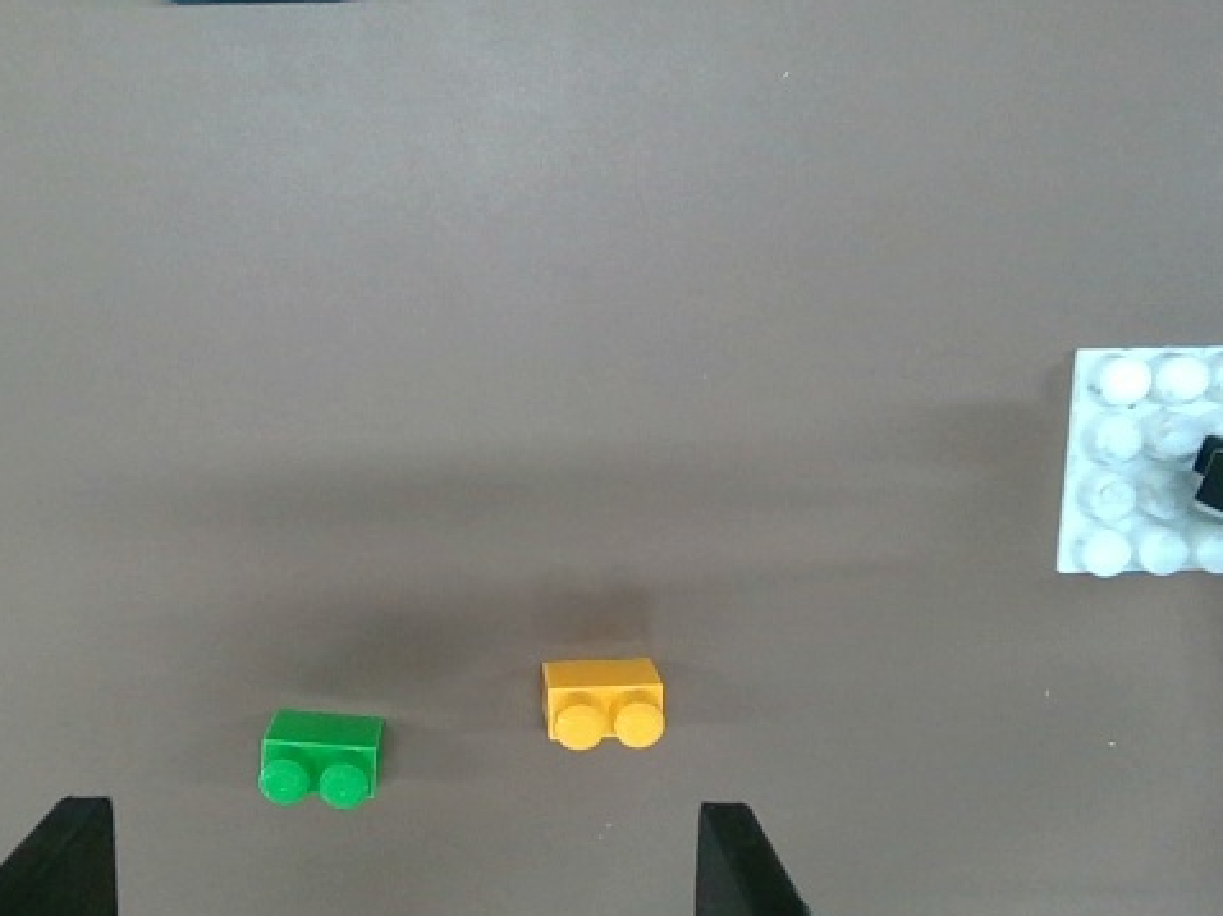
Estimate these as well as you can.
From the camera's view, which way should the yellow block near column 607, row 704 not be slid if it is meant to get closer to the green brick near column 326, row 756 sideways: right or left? Right.
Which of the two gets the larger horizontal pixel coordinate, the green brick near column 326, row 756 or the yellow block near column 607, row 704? The yellow block.
